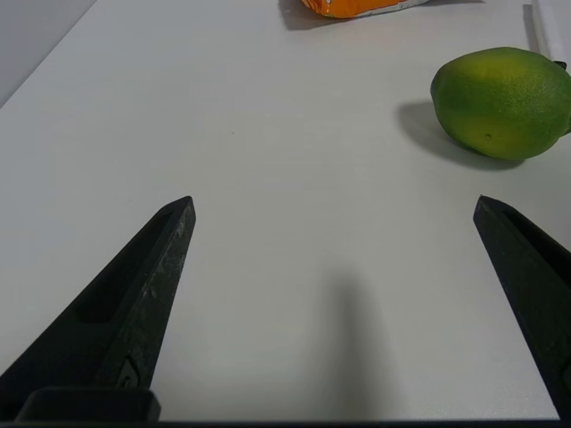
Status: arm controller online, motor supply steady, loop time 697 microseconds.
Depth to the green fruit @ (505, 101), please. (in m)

0.245

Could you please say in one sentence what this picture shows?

Two dark gripper fingers reach over a white surface with a green fruit at the upper right and part of an orange item at the top edge.

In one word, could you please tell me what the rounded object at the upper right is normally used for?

Eating

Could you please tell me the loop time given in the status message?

The loop time is 697 microseconds.

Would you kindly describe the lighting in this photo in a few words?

Fairly even, with soft shadows

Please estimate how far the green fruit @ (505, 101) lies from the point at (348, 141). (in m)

0.118

